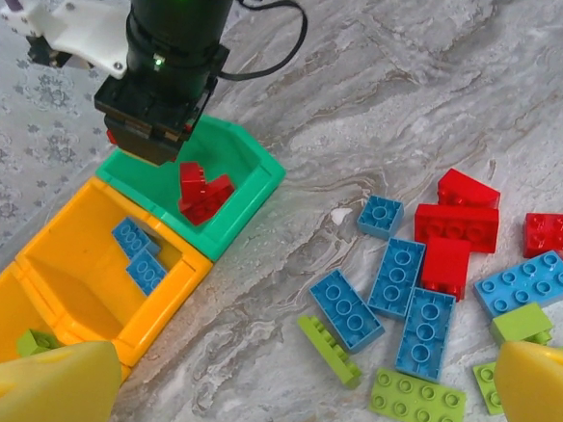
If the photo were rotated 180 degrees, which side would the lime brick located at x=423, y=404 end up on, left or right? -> Left.
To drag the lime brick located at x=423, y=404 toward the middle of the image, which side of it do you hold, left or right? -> Left.
